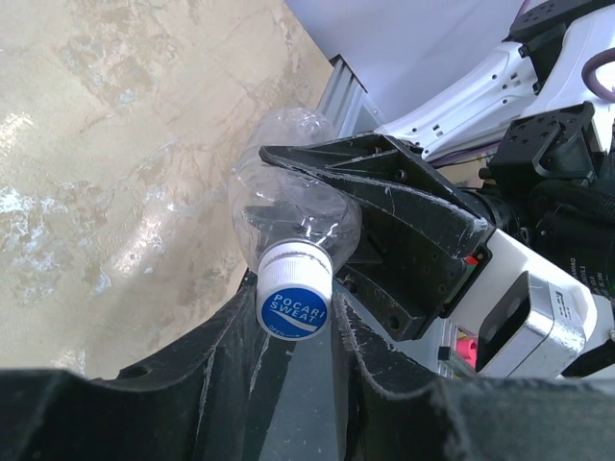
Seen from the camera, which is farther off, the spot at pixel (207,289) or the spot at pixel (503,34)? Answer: the spot at pixel (503,34)
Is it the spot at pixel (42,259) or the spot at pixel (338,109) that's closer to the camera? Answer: the spot at pixel (42,259)
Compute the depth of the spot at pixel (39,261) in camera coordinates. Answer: 322 mm
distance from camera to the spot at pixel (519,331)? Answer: 147 mm
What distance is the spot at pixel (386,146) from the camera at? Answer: 231 mm
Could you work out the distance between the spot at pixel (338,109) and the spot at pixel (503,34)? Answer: 298 mm
